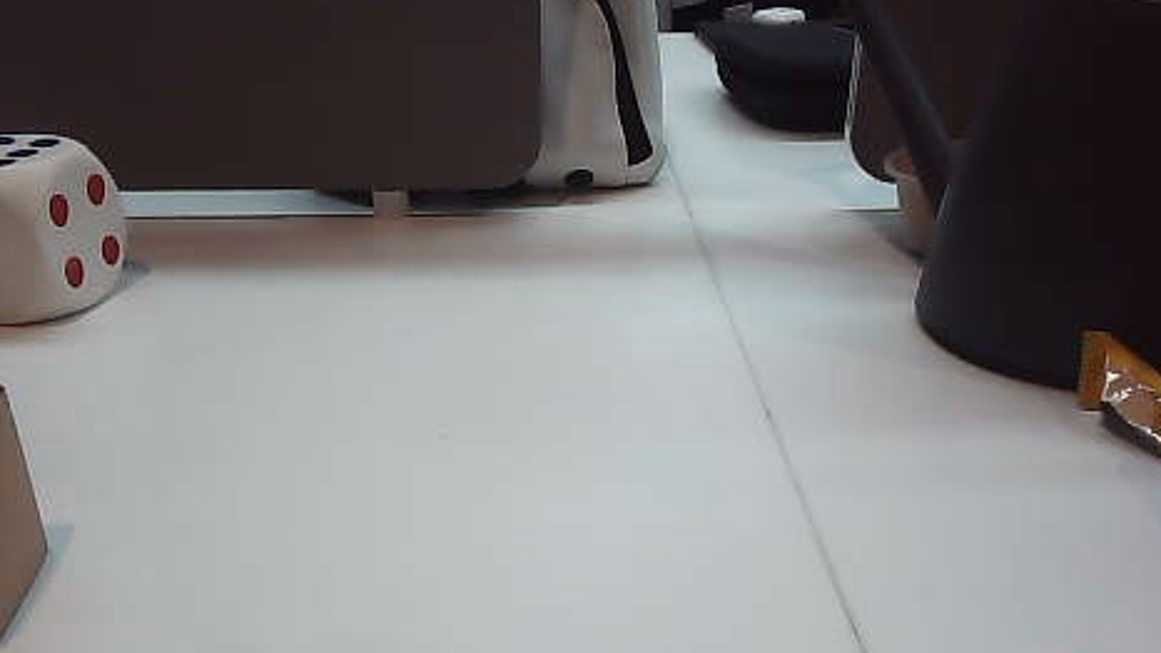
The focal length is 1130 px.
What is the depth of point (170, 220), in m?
0.744
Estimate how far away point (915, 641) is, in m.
0.363
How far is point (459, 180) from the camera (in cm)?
72.6
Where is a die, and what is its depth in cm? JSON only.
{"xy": [13, 220], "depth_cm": 55.8}
